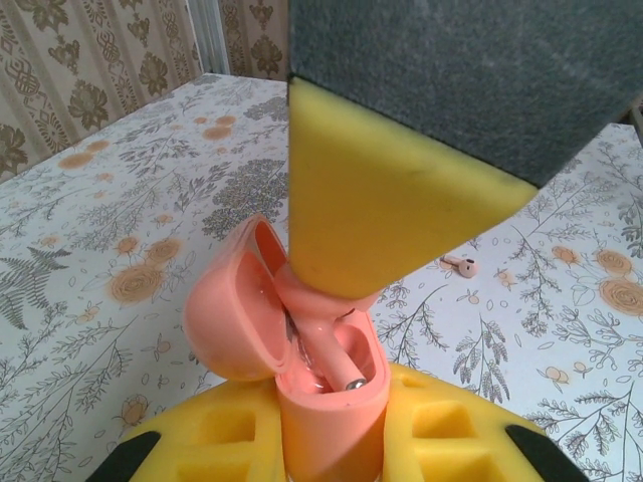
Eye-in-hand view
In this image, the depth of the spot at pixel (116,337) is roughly 0.291 metres.
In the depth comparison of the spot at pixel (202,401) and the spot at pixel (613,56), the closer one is the spot at pixel (613,56).
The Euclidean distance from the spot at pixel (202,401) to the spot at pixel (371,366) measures 0.032 metres.
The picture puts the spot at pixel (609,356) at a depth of 0.267 metres.
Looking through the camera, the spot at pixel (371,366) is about 0.074 metres away.
